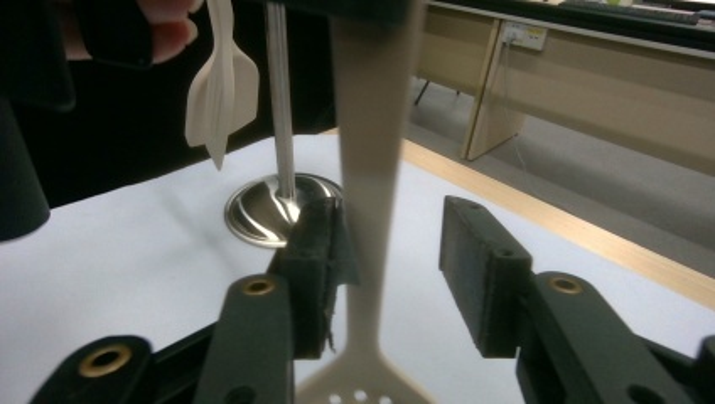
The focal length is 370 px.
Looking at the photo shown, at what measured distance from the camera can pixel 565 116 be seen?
63.04 inches

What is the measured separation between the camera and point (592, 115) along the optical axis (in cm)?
152.3

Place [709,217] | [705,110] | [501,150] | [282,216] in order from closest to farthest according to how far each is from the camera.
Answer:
[282,216] < [705,110] < [709,217] < [501,150]

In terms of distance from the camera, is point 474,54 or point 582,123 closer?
point 582,123

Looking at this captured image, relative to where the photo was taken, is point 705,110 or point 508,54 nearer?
point 705,110

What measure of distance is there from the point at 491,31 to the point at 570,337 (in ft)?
6.219

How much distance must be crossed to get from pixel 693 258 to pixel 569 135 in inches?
45.64

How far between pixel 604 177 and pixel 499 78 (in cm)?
83.4

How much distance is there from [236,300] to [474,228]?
5.3cm

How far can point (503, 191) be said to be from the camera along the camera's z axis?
1.762 ft

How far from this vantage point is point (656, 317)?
1.105 feet

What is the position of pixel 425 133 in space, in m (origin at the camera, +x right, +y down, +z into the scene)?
(0.436, -0.428, 2.307)

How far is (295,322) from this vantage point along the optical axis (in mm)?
75

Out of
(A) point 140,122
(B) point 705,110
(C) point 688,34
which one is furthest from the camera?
(B) point 705,110

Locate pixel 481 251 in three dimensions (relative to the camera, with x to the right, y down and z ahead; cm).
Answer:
(2.7, 1.1, 7.8)

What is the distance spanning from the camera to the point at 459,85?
6.250 feet

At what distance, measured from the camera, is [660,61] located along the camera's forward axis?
129.6cm

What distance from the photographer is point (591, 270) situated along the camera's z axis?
38.4 centimetres

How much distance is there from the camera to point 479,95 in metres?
1.807

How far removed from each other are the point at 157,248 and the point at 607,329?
0.394m

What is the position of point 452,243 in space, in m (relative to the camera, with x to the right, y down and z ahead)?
(0.025, 0.011, 0.096)

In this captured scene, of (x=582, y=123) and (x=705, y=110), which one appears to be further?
(x=582, y=123)

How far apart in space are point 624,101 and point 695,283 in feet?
4.282
